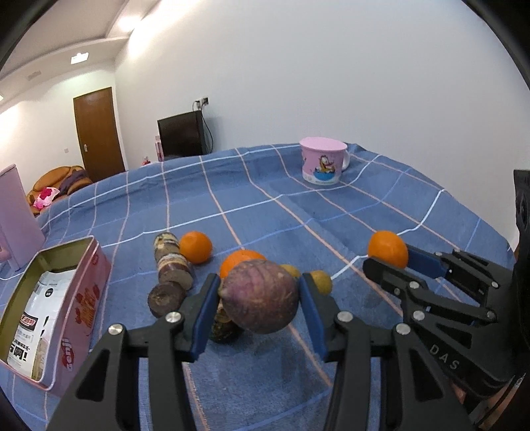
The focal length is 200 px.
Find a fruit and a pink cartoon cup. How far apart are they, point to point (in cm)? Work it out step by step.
Fruit: at (258, 293), depth ≈ 10.1 cm
Pink cartoon cup: at (324, 156), depth ≈ 36.1 cm
Difference across the image ≈ 21.3 cm
Depth difference = 36.1 − 10.1 = 26.0 cm
Distance = √(difference across the image² + depth difference²) = √(21.3² + 26.0²) = 33.6 cm
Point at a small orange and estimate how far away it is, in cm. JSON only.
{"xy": [385, 246], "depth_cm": 13.0}
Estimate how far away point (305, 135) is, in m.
1.081
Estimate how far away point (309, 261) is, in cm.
21.2
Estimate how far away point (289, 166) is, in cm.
45.6
